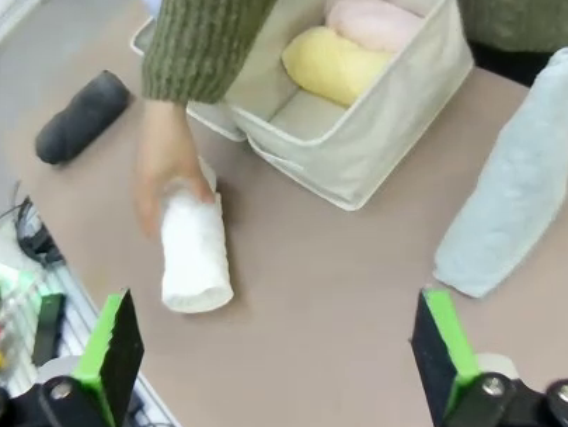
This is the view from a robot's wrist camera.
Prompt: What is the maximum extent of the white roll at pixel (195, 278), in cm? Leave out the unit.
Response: 14.4

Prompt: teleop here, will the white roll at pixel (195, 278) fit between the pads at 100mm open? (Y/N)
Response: Y

